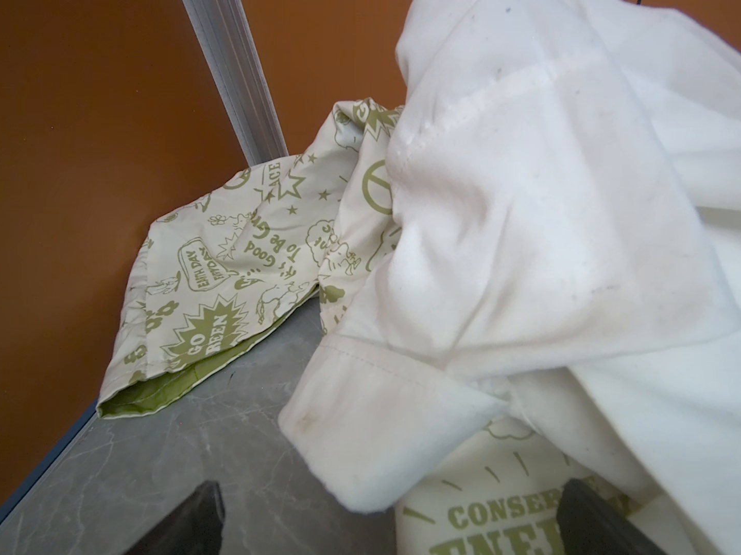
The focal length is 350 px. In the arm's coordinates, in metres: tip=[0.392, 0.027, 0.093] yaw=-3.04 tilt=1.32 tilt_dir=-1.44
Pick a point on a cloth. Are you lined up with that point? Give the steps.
Cloth: at (651, 236)
Going straight down, the gripper lands at: (391, 502)
Offset right in the image ≈ 0.080 m
Offset up in the image ≈ 0.049 m
Image right, in the arm's axes = (cos(yaw), sin(yaw)) = (cos(-3.04), sin(-3.04)) = (-0.995, -0.101)
Image up, in the arm's axes = (-sin(yaw), cos(yaw)) = (0.101, -0.995)
Move = offset right · image right + offset up · image up = 0.080 · (-0.995, -0.101) + 0.049 · (0.101, -0.995) = (-0.075, -0.057) m
Goal = tip + move = (0.392, 0.027) + (-0.075, -0.057) = (0.317, -0.030) m
Length of the move = √((-0.075)² + (-0.057)²) = 0.094 m
Lined up (within 0.02 m)? 0.094 ≥ 0.02, so no
